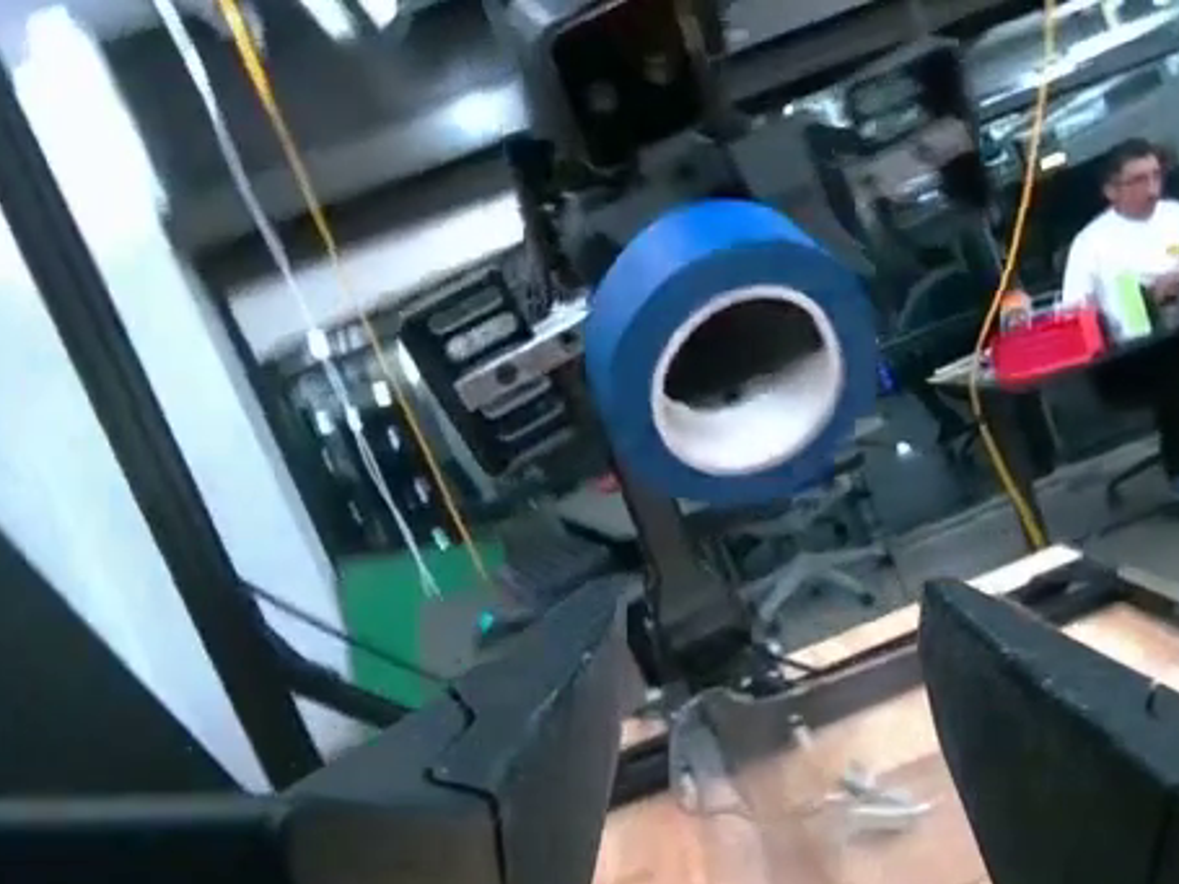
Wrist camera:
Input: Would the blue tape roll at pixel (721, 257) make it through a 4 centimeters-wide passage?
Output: nope
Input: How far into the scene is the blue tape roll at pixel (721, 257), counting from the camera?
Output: around 16.1 centimeters
